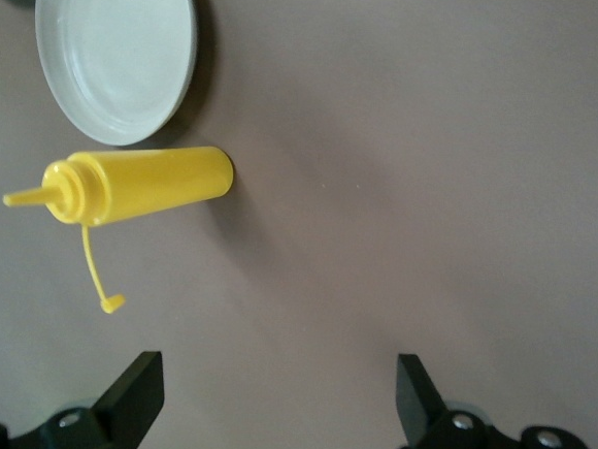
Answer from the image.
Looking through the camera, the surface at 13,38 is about 0.459 metres away.
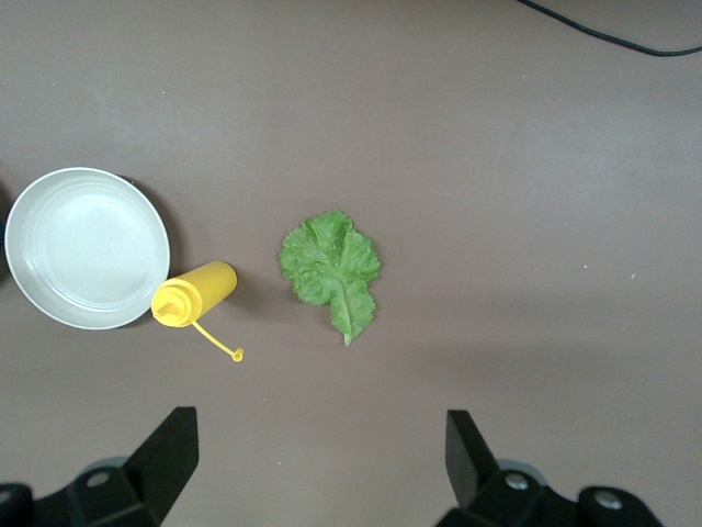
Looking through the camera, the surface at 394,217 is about 0.533 metres away.
